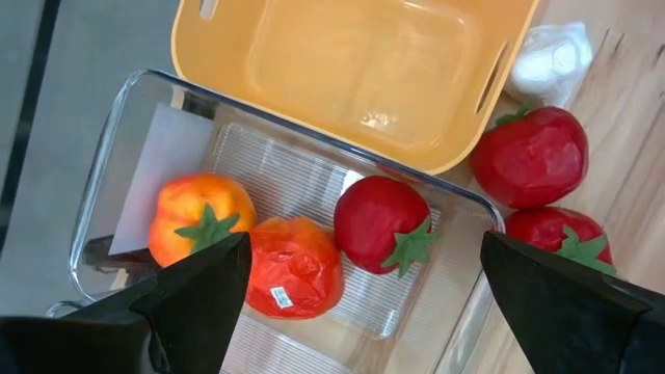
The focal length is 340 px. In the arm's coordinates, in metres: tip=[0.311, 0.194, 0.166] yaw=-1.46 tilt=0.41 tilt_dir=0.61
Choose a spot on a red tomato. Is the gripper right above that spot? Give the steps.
Red tomato: pixel (382, 224)
Going straight down, the gripper lands at: (386, 222)
Offset right in the picture ≈ -0.002 m
Offset up in the picture ≈ -0.002 m
Picture right, in the arm's axes = (cos(yaw), sin(yaw)) = (cos(-1.46), sin(-1.46)) = (0.111, -0.994)
Picture up, in the arm's axes = (-sin(yaw), cos(yaw)) = (0.994, 0.111)
Move = offset right × picture right + offset up × picture up = -0.002 × (0.111, -0.994) + (-0.002) × (0.994, 0.111) = (-0.002, 0.002) m
Target = tip + move = (0.311, 0.194) + (-0.002, 0.002) = (0.309, 0.196) m
Length of the move = √((-0.002)² + 0.002²) = 0.003 m
Lined up (within 0.02 m)? 0.003 < 0.02, so yes
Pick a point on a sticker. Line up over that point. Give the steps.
Sticker: pixel (282, 297)
Going straight down, the gripper lands at: (386, 222)
Offset right in the picture ≈ -0.070 m
Offset up in the picture ≈ -0.053 m
Picture right, in the arm's axes = (cos(yaw), sin(yaw)) = (cos(-1.46), sin(-1.46)) = (0.111, -0.994)
Picture up, in the arm's axes = (-sin(yaw), cos(yaw)) = (0.994, 0.111)
Move = offset right × picture right + offset up × picture up = -0.070 × (0.111, -0.994) + (-0.053) × (0.994, 0.111) = (-0.060, 0.064) m
Target = tip + move = (0.311, 0.194) + (-0.060, 0.064) = (0.251, 0.258) m
Length of the move = √((-0.060)² + 0.064²) = 0.088 m
Lined up before moving (within 0.02 m)? 0.088 ≥ 0.02, so no
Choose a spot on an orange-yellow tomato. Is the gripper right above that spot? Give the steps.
Orange-yellow tomato: pixel (191, 212)
Going straight down, the gripper lands at: (386, 222)
Offset right in the picture ≈ -0.131 m
Offset up in the picture ≈ 0.006 m
Picture right, in the arm's axes = (cos(yaw), sin(yaw)) = (cos(-1.46), sin(-1.46)) = (0.111, -0.994)
Picture up, in the arm's axes = (-sin(yaw), cos(yaw)) = (0.994, 0.111)
Move = offset right × picture right + offset up × picture up = -0.131 × (0.111, -0.994) + 0.006 × (0.994, 0.111) = (-0.009, 0.131) m
Target = tip + move = (0.311, 0.194) + (-0.009, 0.131) = (0.302, 0.325) m
Length of the move = √((-0.009)² + 0.131²) = 0.131 m
Lined up (within 0.02 m)? 0.131 ≥ 0.02, so no
